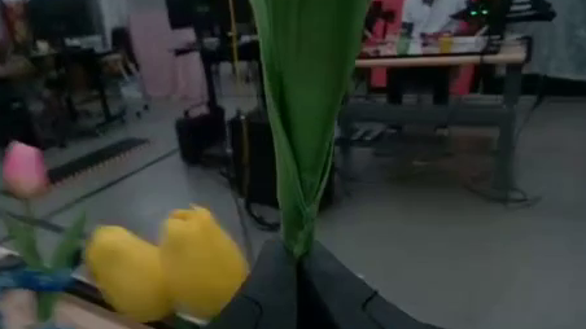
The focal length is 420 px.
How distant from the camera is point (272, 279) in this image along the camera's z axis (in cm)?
7.9

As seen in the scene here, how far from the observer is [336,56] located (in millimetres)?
94

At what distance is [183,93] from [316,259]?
5454mm

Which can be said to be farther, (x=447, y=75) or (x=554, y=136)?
(x=554, y=136)

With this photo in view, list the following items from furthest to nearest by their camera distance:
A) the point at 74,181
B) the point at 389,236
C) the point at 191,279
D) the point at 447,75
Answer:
the point at 74,181 → the point at 447,75 → the point at 389,236 → the point at 191,279

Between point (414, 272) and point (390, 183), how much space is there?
3.174 feet

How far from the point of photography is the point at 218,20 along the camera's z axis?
115.14 inches

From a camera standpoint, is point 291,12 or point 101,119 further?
point 101,119

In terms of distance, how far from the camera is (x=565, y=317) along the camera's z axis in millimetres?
1709

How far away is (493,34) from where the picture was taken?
256.4cm

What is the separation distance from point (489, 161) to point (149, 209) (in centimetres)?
232.6

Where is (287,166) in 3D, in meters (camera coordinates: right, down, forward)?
(-0.002, 0.001, 0.099)

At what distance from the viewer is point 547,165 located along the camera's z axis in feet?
9.838

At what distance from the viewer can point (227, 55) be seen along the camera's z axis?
307.0 centimetres

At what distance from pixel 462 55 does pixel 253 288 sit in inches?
97.70

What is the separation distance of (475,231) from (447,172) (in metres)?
0.742

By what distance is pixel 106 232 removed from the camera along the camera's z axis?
175 millimetres

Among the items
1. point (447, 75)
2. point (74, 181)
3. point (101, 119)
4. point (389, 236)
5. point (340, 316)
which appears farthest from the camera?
point (101, 119)

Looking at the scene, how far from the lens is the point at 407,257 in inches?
84.06

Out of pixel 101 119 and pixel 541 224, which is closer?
pixel 541 224

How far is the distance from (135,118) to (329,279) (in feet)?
17.650

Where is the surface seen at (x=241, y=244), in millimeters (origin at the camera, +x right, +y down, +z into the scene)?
(-291, 448, 2335)

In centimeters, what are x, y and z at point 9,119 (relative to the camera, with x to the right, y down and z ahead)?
(-307.8, -49.0, 432.8)
